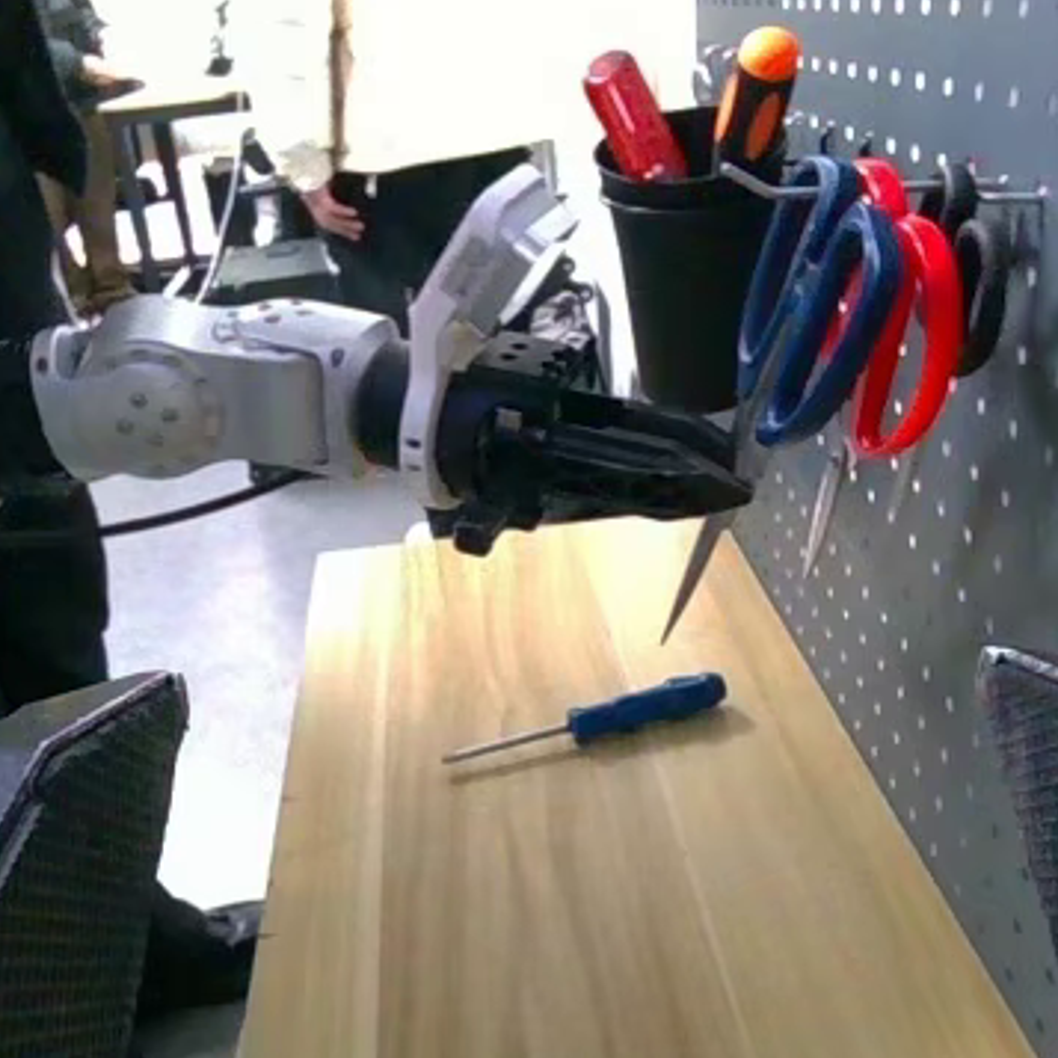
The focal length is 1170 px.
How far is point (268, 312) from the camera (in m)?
0.431
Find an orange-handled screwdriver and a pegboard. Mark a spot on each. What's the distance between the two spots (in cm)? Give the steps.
Orange-handled screwdriver: pixel (754, 99), depth: about 43.0 cm
Pegboard: pixel (926, 19), depth: about 38.2 cm
Offset across the image: about 4.6 cm
Depth offset = 43.0 - 38.2 = 4.8 cm
Distance = sqrt(offset across the image^2 + depth offset^2) = sqrt(4.6^2 + 4.8^2) = 6.6 cm
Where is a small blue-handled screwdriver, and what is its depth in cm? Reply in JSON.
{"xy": [683, 697], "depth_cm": 62.0}
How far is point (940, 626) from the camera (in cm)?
45.8
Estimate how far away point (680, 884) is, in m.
0.508
